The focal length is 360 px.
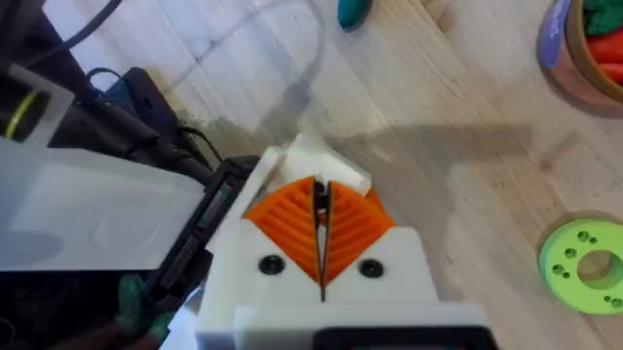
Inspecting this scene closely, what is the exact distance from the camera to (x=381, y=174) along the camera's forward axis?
1.234 ft

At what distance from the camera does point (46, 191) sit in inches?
5.60

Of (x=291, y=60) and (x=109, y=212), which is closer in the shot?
(x=109, y=212)

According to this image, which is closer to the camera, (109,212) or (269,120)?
(109,212)

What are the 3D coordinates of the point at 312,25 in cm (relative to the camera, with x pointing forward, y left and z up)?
(37.6, 0.3, 15.3)

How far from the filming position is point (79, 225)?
0.16m

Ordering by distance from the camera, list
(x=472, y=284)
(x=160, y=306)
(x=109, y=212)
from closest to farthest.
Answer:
(x=109, y=212) → (x=160, y=306) → (x=472, y=284)

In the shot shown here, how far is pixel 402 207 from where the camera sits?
1.230 feet

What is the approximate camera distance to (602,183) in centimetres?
33.5

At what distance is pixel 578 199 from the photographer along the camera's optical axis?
34.1cm

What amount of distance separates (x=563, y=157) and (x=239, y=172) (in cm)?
31.2

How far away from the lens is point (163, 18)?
0.41 metres

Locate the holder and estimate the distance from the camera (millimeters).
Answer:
[316, 159], 215 millimeters

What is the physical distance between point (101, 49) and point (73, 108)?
0.28 meters

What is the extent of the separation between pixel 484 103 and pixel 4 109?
1.174 ft

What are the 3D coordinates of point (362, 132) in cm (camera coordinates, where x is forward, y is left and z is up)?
(37.6, -5.0, 4.0)

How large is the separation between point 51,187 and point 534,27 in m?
0.39

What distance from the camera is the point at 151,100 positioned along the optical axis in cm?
41.2
